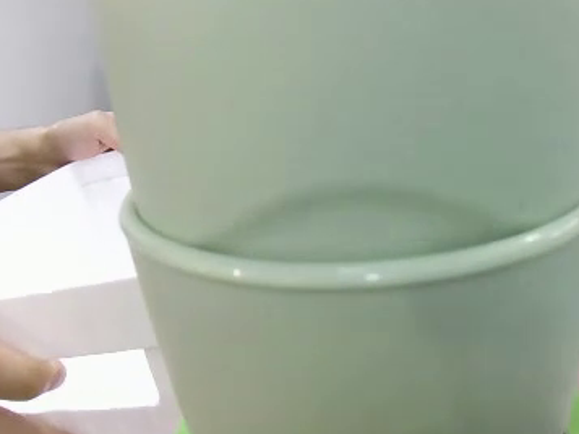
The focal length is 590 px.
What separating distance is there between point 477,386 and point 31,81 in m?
2.718

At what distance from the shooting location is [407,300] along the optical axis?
0.212ft

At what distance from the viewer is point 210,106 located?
64 millimetres

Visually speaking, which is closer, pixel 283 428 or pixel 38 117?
pixel 283 428

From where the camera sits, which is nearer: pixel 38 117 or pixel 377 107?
pixel 377 107

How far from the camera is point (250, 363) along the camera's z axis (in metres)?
0.073

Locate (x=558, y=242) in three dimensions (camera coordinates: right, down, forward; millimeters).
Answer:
(33, 3, 68)

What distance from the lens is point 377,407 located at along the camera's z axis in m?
0.071

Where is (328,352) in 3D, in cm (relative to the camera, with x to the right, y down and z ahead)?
(0.4, 1.6, 6.8)

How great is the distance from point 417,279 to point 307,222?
0.045 ft

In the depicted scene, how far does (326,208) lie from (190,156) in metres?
0.017

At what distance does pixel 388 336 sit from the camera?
66mm

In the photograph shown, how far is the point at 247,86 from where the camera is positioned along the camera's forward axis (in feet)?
0.200

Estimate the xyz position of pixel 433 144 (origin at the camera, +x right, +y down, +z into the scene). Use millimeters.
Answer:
(15, -8, 61)

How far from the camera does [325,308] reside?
0.066 m

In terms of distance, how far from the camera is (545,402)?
0.081 meters

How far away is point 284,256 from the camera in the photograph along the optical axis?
0.067m

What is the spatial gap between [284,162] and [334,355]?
2.4 centimetres

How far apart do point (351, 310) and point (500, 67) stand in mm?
32
